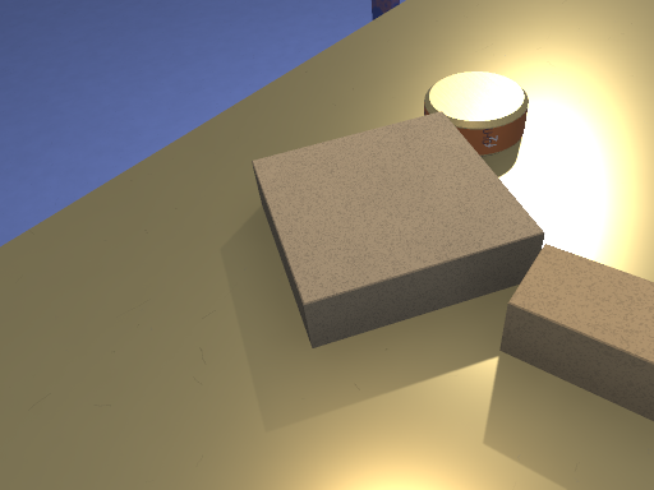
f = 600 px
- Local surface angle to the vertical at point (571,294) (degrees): 90
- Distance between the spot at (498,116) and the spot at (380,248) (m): 0.18
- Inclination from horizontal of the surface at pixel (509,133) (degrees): 90
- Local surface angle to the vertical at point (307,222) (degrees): 90
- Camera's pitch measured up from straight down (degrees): 45
